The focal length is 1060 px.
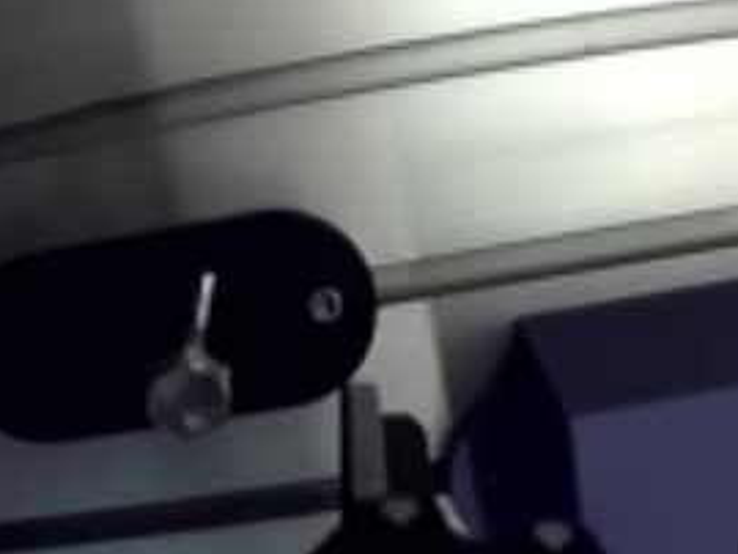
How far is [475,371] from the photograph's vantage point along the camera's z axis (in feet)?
0.815

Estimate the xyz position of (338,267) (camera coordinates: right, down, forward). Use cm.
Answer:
(-0.7, -0.2, 23.6)

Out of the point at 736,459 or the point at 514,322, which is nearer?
the point at 736,459

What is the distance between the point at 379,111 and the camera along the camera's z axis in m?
0.236

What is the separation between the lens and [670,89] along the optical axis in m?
0.234

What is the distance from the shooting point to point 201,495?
0.842ft

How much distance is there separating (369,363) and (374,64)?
0.230 feet

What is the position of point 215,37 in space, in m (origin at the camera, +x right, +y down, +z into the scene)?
(-0.035, -0.055, 0.233)

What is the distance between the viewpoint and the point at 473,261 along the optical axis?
0.250 meters

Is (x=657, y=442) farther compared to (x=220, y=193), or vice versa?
(x=220, y=193)

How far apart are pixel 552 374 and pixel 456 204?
0.055 metres

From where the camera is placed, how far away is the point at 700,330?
0.211m

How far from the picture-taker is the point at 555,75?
0.768ft

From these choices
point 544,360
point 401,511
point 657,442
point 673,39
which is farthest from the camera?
point 673,39

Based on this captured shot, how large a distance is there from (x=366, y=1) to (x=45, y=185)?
8.6cm

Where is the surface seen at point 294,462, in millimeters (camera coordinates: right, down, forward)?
(-18, 45, 254)

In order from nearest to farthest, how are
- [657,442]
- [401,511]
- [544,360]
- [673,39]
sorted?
[401,511] < [657,442] < [544,360] < [673,39]

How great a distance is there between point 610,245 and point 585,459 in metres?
0.081

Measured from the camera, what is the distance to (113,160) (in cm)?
23.9

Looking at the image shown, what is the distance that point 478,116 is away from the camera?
0.236m

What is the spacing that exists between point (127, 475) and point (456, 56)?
13.0 cm

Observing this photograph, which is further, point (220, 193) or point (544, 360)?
point (220, 193)

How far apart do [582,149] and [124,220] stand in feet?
0.353
